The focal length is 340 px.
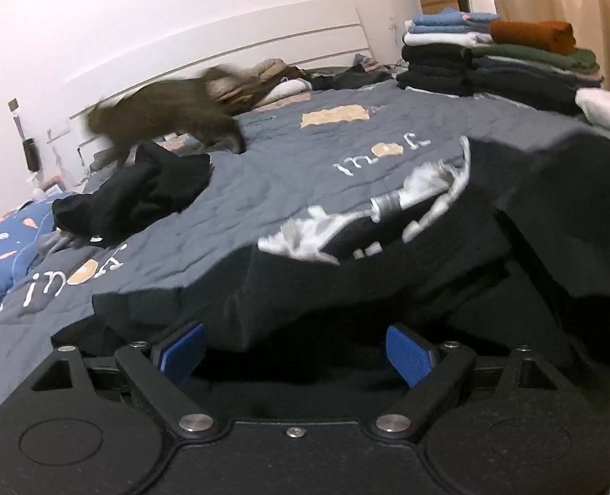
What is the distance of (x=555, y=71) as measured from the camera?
1.790 ft

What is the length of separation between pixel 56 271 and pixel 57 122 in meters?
1.496

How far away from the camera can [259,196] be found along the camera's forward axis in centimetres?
52.4

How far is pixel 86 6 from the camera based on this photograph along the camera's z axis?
3.785 feet

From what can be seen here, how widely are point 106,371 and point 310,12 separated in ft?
6.689

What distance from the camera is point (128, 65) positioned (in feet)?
4.518

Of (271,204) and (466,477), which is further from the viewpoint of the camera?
(271,204)

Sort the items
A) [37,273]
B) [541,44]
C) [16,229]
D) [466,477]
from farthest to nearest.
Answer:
[16,229]
[541,44]
[37,273]
[466,477]

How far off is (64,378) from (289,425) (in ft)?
0.247

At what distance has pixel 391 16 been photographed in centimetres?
178.0

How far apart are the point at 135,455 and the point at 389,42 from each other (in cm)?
234.2

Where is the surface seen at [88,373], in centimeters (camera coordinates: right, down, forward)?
(-6.4, 3.8, 8.0)

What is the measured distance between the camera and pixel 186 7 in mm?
1372

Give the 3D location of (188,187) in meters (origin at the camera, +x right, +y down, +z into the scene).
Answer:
(-0.206, -0.106, 0.566)

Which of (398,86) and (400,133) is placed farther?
(398,86)

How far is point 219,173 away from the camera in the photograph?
685 mm

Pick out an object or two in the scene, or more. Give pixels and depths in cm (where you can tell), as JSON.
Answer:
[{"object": "dark cat", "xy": [165, 115]}, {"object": "grey quilted bed", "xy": [309, 160], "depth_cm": 62.3}, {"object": "black T-shirt", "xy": [377, 281]}]

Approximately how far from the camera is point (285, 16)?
154.8 centimetres
